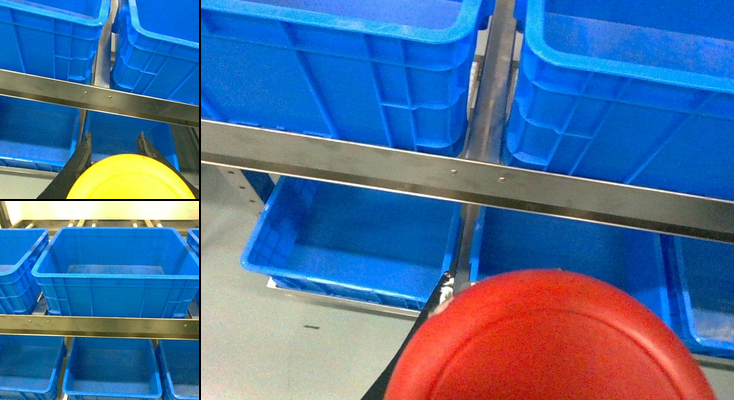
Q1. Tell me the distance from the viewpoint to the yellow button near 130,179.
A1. 62 millimetres

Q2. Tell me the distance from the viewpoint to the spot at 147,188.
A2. 70 millimetres

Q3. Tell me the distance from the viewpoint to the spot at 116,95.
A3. 386 millimetres

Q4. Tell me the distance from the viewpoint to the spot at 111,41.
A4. 488 millimetres

